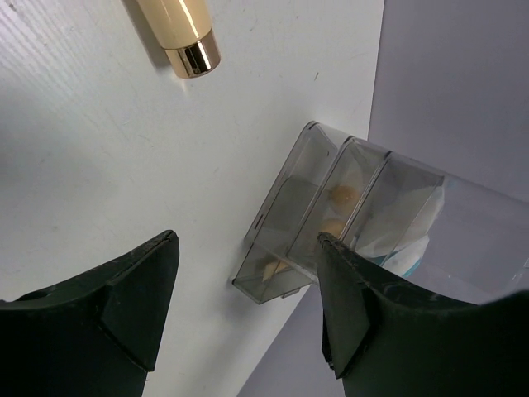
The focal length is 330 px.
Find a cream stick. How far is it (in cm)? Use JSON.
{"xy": [177, 33], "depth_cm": 18.4}
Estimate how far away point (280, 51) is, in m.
0.310
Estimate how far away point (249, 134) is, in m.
0.331
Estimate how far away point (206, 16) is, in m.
0.190
